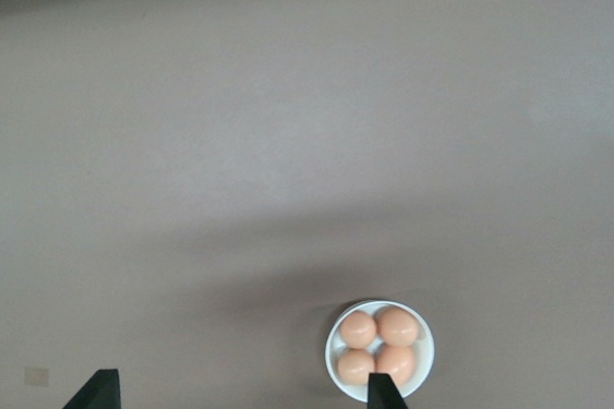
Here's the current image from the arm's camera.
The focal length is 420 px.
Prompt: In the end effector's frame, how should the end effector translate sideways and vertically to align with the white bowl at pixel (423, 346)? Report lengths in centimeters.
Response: right 18.2 centimeters / down 11.1 centimeters

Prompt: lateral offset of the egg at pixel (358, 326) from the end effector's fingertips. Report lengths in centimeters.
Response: right 10.4 centimeters

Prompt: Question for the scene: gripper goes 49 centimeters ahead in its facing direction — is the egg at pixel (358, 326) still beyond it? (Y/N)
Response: N

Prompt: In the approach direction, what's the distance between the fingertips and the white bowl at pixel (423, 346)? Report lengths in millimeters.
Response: roughly 302 millimeters

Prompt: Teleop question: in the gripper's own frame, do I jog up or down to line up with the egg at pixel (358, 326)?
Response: down

